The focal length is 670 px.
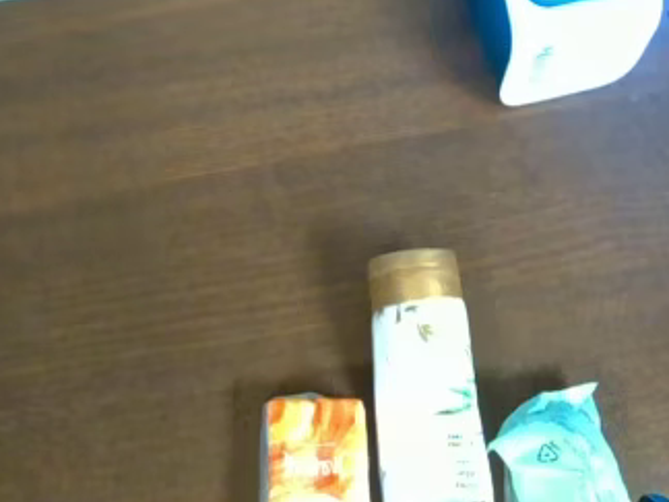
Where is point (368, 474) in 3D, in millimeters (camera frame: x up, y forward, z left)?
(-114, 336, -17)

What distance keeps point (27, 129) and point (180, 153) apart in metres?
0.10

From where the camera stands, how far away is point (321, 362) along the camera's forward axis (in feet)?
1.23

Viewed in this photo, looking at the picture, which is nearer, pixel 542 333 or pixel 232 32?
pixel 542 333

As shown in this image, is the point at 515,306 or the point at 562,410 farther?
the point at 515,306

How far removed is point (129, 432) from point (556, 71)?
32.3 centimetres

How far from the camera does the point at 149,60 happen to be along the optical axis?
43.2 cm

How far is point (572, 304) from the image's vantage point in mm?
396

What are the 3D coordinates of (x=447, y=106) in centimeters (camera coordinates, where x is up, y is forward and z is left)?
(9.0, 43.4, -7.0)

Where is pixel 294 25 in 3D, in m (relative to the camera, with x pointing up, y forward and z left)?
(0.146, 0.447, 0.027)

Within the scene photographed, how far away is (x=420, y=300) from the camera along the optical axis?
0.34 m

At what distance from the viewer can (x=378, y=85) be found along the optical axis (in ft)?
1.43

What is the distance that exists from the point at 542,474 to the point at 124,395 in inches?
8.69

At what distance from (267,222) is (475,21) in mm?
189

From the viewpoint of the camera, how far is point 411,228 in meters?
0.41

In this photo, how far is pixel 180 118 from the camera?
1.377 feet

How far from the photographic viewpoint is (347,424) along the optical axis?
1.119ft

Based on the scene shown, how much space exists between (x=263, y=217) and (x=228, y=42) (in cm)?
12.4

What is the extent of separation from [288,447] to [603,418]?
178mm

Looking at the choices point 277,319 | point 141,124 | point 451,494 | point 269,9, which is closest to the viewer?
point 451,494

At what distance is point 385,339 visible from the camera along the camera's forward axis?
13.52 inches

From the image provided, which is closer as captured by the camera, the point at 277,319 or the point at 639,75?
the point at 277,319

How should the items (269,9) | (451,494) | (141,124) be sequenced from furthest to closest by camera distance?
1. (269,9)
2. (141,124)
3. (451,494)
